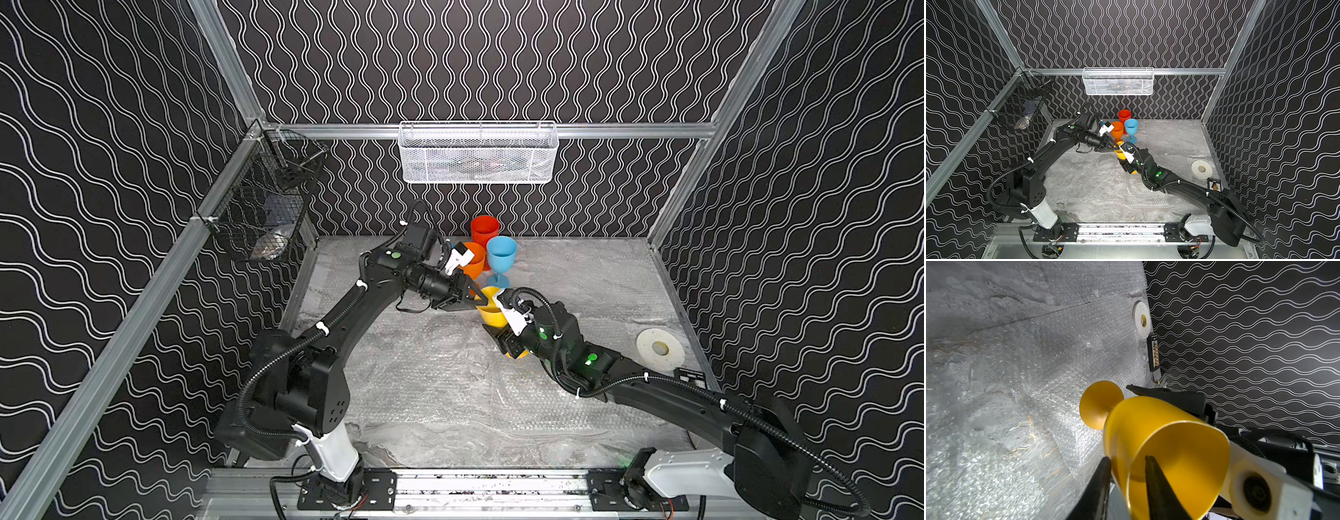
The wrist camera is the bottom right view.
Tell me the distance from the viewpoint to the spot at (x=1030, y=388). [centimetres] Number only.
25.2
Tell me the distance from the viewpoint to the spot at (x=1043, y=276). [centimetres] Number only.
25.9
Tell me the distance from the viewpoint to the spot at (x=1051, y=507). [centimetres] Number only.
29.3
Tell me the distance from the viewpoint to the spot at (x=1171, y=374). [centimetres] Number only.
76.3
Tell me the distance from the viewpoint to the spot at (x=1002, y=507). [centimetres] Number only.
22.9
